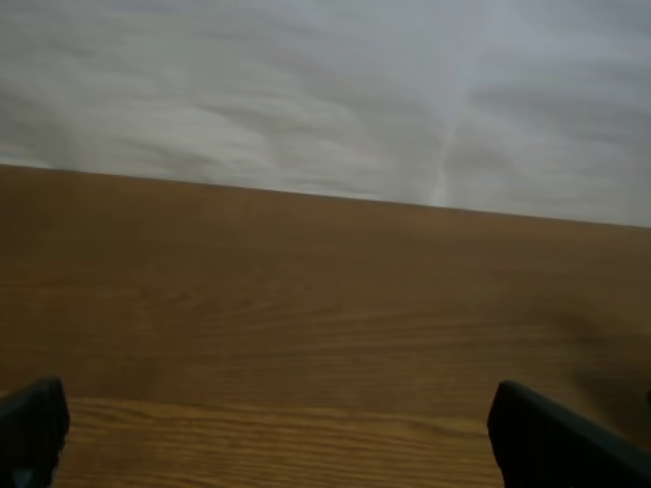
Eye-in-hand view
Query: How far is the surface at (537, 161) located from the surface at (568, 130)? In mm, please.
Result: 54 millimeters
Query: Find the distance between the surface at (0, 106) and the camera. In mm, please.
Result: 517 millimeters
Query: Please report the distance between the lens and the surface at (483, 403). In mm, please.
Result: 349 millimeters
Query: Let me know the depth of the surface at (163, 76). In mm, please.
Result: 532 millimeters
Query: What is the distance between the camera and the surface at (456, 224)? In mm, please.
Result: 636 millimeters
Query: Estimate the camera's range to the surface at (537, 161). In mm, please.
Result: 665 millimeters
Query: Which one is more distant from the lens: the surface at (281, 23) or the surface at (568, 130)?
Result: the surface at (568, 130)
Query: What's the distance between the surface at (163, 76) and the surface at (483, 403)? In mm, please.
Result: 498 millimeters
